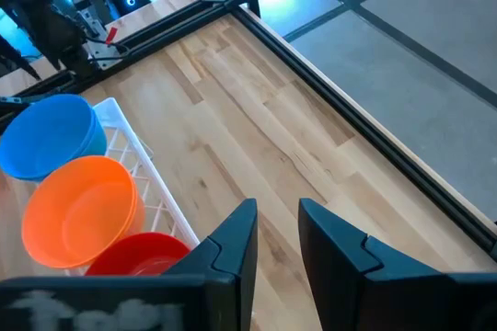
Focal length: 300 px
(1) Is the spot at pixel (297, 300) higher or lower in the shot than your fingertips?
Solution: lower
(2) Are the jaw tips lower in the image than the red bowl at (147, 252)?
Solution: no
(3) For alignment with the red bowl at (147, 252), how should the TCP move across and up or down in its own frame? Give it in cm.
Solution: 11.8 cm left; 13.1 cm down
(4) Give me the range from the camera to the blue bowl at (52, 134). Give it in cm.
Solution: 40.0 cm
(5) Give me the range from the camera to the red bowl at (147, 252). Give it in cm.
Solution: 29.6 cm
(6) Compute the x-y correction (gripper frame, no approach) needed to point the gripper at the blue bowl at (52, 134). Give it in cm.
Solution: 28.3 cm left; 4.8 cm down
